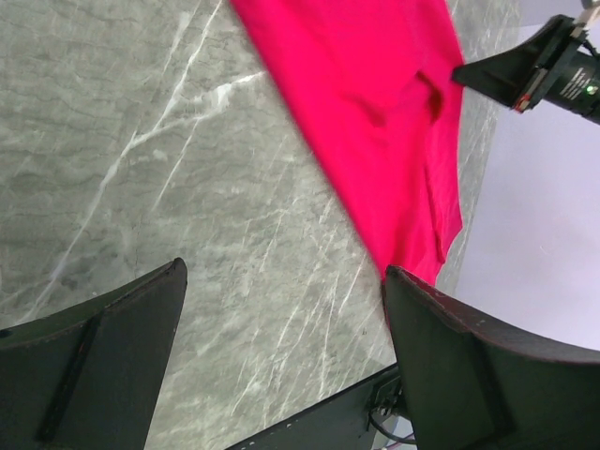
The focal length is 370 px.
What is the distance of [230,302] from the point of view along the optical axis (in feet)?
0.876

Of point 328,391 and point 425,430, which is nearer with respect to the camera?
point 425,430

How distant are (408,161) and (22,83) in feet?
1.226

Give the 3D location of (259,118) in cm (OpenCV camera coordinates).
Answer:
(-2.7, -7.4, 25.1)

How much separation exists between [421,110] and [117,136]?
1.188 feet

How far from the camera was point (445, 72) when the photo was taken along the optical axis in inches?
17.60

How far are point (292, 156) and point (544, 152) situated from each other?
27.13 inches

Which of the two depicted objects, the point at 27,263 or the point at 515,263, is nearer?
the point at 27,263

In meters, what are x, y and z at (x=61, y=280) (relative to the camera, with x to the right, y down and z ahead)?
(-0.114, 0.026, 0.175)

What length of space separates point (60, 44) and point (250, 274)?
0.180 m

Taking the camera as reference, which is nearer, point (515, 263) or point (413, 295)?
point (413, 295)

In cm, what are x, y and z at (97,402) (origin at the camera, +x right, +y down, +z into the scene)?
(-4.8, 4.2, 8.7)

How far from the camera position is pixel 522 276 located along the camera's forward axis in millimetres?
746

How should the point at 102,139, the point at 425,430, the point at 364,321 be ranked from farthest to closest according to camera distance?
the point at 364,321
the point at 102,139
the point at 425,430

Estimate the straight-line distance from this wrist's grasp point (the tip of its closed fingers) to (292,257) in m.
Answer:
0.163

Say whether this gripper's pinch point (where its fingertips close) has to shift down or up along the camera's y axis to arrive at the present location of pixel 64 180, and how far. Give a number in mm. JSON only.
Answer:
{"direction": "up", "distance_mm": 39}

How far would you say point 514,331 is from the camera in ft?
0.270

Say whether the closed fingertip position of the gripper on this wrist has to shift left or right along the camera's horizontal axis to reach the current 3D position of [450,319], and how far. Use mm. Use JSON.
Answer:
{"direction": "right", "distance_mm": 43}

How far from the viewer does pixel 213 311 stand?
0.839ft

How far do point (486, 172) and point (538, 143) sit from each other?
0.111 m

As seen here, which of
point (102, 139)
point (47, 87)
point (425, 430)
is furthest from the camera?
point (102, 139)

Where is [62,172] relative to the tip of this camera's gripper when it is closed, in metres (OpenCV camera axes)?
(-0.102, -0.043, 0.016)

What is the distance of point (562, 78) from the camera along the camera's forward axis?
15.64 inches

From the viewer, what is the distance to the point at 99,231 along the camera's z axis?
0.184 metres

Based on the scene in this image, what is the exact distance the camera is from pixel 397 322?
5.15 inches

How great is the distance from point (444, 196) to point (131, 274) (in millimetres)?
479

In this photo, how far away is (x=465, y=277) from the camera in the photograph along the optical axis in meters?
0.807
